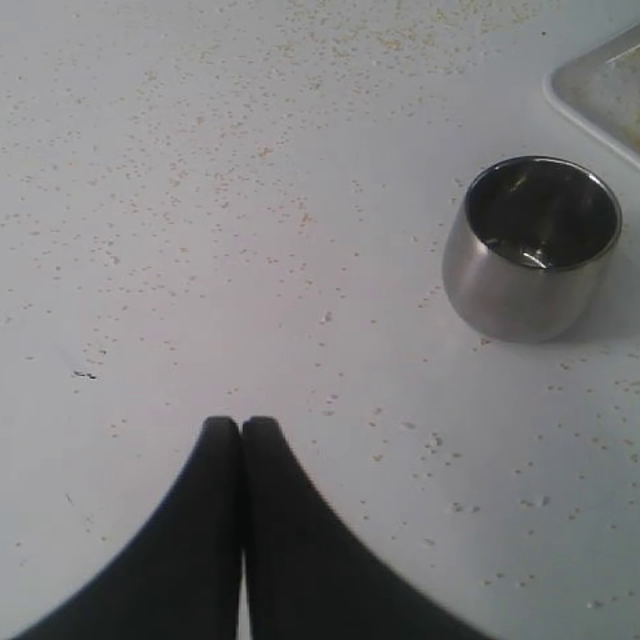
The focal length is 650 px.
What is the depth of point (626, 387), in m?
0.325
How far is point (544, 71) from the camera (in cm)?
44.8
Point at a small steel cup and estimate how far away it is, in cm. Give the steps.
Position in the image: (535, 232)
Opposite edges: (490, 336), (565, 161)
Span in the image = sqrt((565 - 490)^2 + (336 - 161)^2) = 190 px
Physical span ≈ 9.1 cm
Depth = focal length * physical span / span in the image = 650 * 9.1 / 190 = 31.1 cm
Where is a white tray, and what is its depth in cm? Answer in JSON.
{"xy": [607, 90], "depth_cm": 42.8}
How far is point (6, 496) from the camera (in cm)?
34.0
